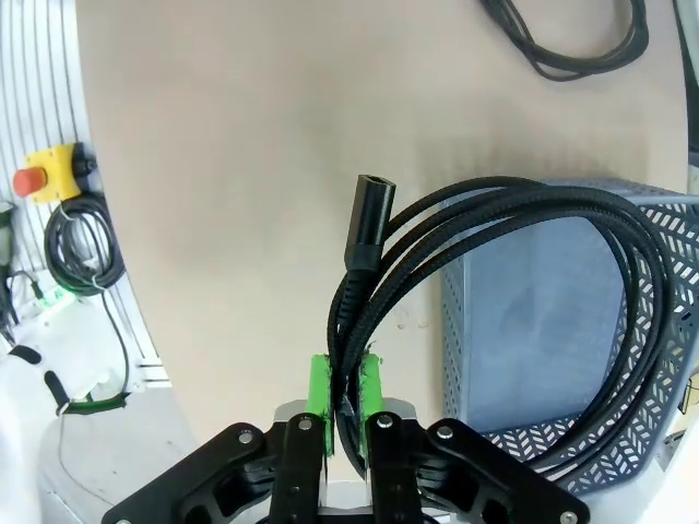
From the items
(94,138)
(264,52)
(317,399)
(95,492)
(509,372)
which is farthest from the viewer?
(95,492)

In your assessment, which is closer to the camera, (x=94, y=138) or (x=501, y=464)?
(x=501, y=464)

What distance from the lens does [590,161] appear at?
0.304 m

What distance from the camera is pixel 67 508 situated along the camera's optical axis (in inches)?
77.13

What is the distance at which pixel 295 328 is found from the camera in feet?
1.216

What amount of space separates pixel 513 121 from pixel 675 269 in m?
0.191

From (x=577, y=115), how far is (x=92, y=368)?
0.685 metres

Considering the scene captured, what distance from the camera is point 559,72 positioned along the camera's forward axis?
0.907 feet

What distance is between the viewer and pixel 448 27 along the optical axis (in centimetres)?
26.9

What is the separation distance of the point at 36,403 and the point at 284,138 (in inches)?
17.34

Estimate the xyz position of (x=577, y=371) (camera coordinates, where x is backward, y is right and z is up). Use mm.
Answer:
(-382, 249, -113)

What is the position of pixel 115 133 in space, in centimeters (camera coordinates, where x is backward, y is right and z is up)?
(-30.3, -21.8, 12.5)

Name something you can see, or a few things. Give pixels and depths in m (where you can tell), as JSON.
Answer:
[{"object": "braided black cable", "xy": [543, 200]}, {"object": "red stop button", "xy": [44, 176], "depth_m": 0.391}]

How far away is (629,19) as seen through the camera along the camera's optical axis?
247 mm

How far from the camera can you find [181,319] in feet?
1.217

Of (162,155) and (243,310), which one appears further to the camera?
(243,310)

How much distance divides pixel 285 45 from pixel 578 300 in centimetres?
35.6

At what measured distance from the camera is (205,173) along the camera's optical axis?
31.8cm
